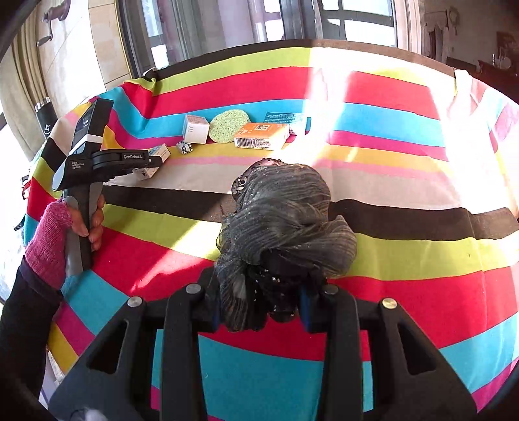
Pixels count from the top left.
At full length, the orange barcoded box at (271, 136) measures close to 8.0 cm.
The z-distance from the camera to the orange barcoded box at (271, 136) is 27.7 cm.
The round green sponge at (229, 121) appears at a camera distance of 33.7 cm.
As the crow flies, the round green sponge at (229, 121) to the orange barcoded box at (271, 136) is 10.6 cm.
